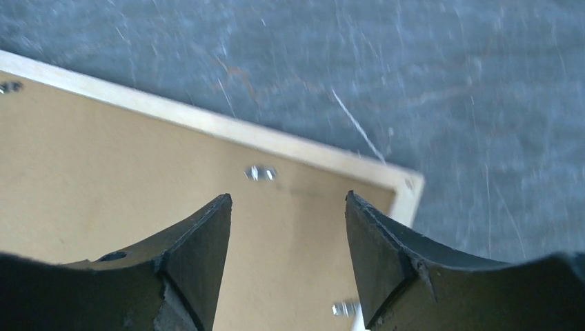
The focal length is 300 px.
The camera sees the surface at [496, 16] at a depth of 8.6 inches.
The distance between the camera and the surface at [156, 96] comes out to 9.3 inches.
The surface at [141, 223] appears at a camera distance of 9.4 inches.
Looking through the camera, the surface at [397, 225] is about 4.0 inches away.
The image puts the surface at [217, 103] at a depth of 9.3 inches.
